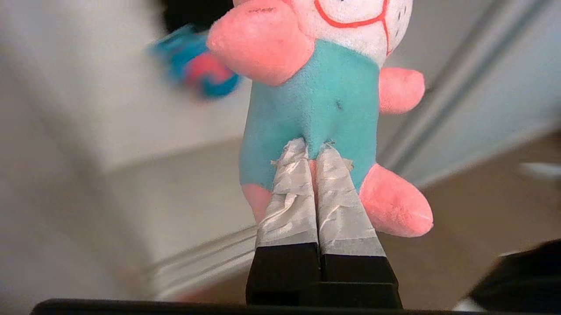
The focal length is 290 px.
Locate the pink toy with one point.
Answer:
(316, 100)

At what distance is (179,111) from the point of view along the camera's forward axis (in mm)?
409

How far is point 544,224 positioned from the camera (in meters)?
1.173

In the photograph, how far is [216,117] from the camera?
435 millimetres

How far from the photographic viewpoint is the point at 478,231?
1.044 m
